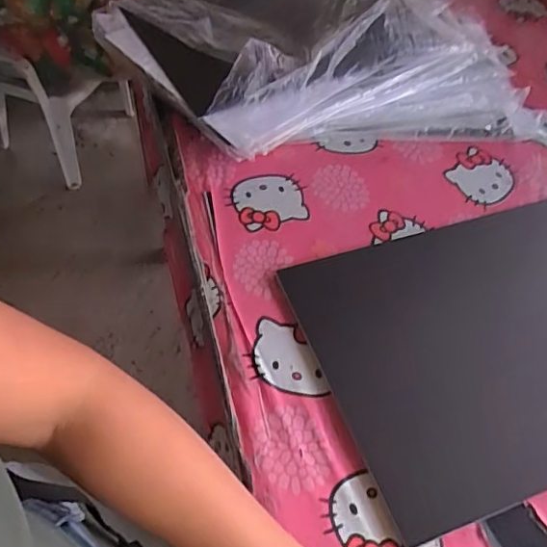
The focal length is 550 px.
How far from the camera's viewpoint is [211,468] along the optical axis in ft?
1.143

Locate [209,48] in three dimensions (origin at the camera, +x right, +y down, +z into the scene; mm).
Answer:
(-81, -281, 672)

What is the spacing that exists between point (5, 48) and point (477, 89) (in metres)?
1.102

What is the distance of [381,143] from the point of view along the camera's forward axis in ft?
2.193

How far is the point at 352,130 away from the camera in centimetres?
65.8

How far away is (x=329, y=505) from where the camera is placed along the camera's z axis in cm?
43.7

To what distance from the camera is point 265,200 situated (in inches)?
23.37

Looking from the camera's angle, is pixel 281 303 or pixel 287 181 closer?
pixel 281 303

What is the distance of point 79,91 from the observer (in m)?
1.399

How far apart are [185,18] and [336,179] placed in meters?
0.312

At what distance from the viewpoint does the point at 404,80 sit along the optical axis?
69.3 centimetres

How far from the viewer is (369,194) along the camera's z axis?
62.3 cm

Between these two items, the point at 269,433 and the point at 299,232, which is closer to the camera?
the point at 269,433

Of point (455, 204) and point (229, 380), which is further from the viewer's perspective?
point (455, 204)

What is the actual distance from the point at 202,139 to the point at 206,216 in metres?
0.106

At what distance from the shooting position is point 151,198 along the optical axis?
1.652m

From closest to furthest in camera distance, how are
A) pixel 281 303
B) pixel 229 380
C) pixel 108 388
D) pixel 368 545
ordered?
1. pixel 108 388
2. pixel 368 545
3. pixel 229 380
4. pixel 281 303

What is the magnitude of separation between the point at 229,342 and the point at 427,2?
61.1 cm

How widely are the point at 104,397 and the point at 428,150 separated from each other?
1.656 ft

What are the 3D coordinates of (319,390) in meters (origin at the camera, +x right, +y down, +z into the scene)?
(0.038, 0.100, 0.488)

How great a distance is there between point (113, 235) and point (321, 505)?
1.306 m

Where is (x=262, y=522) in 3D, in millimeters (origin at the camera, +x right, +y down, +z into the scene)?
(-8, 154, 351)

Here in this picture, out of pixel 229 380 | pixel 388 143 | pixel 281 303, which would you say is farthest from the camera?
pixel 388 143
